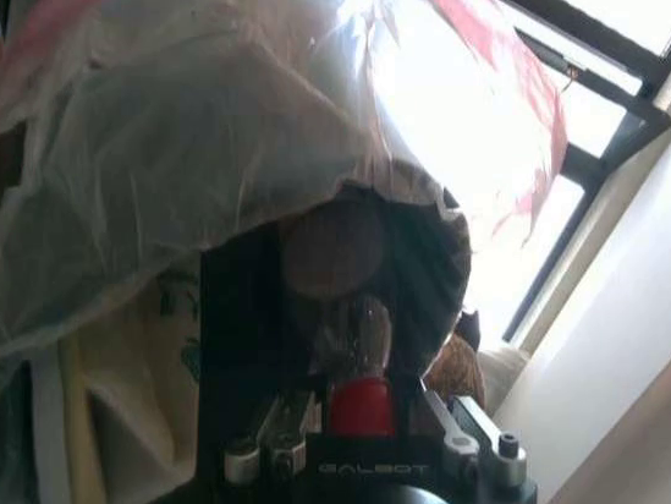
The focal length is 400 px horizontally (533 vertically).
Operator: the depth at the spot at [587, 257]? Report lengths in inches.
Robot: 108.5 in, roughly.
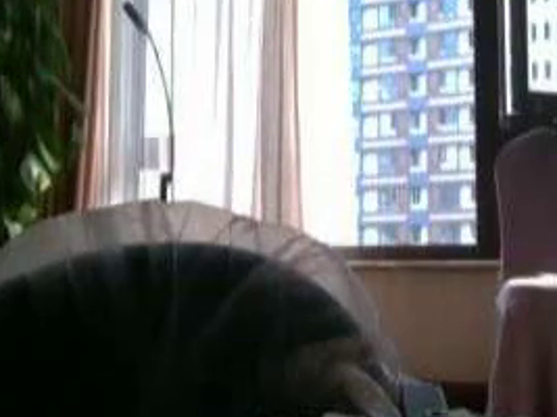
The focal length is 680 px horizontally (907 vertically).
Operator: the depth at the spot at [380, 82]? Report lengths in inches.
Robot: 123.0 in, roughly.
